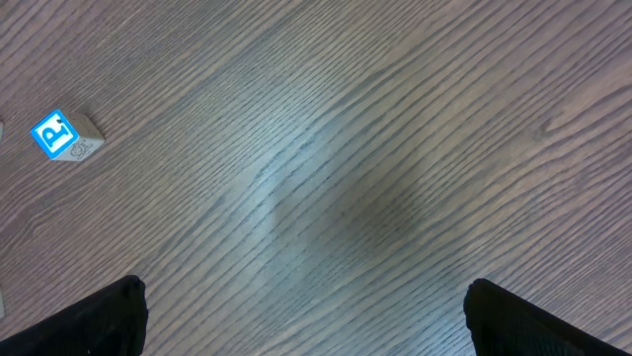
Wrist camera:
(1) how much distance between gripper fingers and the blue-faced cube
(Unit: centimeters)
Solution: 25.6 centimeters
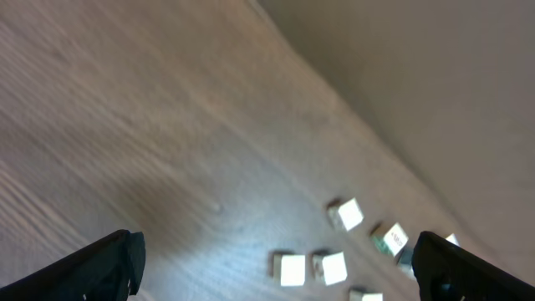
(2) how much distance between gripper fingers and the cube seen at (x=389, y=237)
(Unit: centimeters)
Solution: 34.3 centimeters
